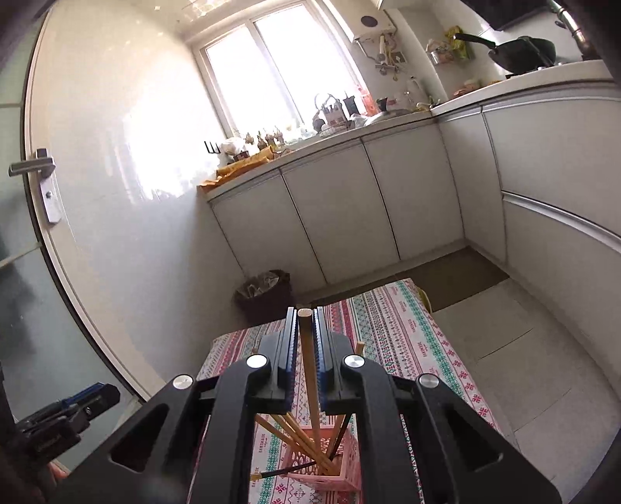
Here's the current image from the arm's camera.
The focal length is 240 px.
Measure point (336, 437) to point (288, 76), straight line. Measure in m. Approximately 1.981m
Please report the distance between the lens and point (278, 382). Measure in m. Approximately 0.072m
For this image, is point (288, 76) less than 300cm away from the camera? Yes
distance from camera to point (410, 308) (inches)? Approximately 19.8in
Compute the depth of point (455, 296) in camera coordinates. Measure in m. Approximately 0.878m
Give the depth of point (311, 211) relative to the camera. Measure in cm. Approximately 111.4cm
